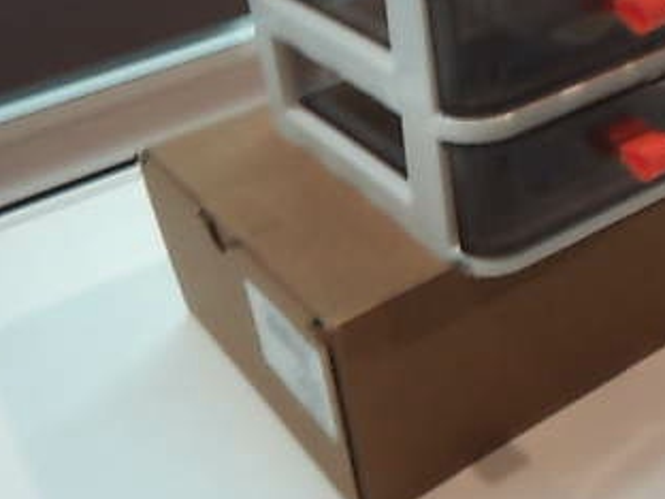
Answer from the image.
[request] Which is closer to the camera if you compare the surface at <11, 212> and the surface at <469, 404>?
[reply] The surface at <469, 404>.
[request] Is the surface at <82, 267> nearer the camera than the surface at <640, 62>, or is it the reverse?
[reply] The surface at <640, 62>.
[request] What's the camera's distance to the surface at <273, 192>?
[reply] Roughly 38.0 cm.
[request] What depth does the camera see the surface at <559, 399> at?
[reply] Roughly 37.8 cm.
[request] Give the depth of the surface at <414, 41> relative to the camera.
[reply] Roughly 28.6 cm.
